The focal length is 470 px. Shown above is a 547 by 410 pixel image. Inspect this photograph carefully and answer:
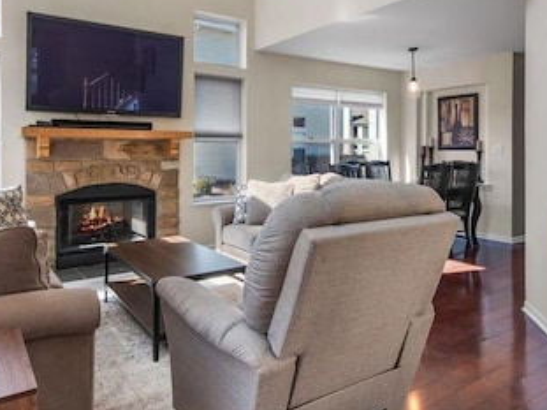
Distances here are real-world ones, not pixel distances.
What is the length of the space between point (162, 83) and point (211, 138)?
93cm

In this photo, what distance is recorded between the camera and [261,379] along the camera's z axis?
5.10 ft

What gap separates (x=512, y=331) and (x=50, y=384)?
2.77 metres

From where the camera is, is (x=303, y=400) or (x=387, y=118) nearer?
(x=303, y=400)

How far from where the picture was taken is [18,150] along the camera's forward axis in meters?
4.44

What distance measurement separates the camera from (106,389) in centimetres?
250

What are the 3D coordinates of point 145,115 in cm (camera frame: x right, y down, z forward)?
(-138, -99, 505)

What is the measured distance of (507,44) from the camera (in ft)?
17.1

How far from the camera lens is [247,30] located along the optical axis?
5736 mm

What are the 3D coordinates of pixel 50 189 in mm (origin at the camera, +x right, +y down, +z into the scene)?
(-2146, -179, 4617)

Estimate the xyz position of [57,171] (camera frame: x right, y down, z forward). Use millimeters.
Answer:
(-2100, -351, 4643)

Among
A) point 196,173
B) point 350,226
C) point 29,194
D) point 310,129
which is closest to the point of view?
point 350,226

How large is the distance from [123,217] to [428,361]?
11.8 feet

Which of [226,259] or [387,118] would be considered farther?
[387,118]

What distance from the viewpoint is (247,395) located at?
63.5 inches

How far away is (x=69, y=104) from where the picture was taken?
4.60m

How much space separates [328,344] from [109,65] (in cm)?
407

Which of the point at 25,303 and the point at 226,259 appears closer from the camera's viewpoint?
the point at 25,303

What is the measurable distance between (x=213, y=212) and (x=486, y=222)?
3.69 metres

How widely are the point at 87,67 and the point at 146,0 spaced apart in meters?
1.05

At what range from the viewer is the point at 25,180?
177 inches

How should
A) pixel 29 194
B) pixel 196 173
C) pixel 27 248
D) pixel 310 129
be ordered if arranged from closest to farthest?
1. pixel 27 248
2. pixel 29 194
3. pixel 196 173
4. pixel 310 129

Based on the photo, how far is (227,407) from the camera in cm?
173
